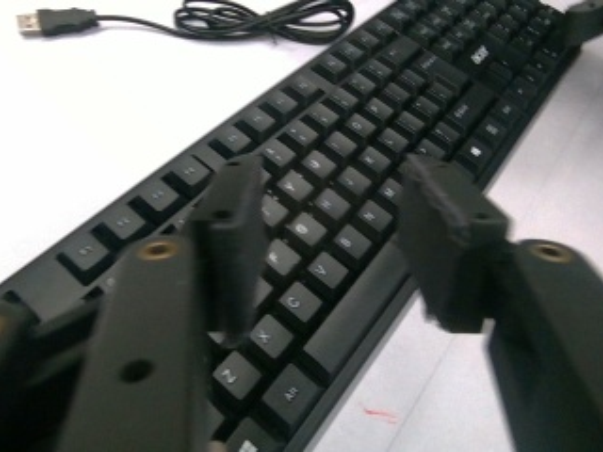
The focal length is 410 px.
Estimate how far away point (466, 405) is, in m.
0.174
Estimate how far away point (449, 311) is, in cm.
8.6
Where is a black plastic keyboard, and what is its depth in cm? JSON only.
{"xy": [430, 85], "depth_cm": 25.1}
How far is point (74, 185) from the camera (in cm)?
20.3
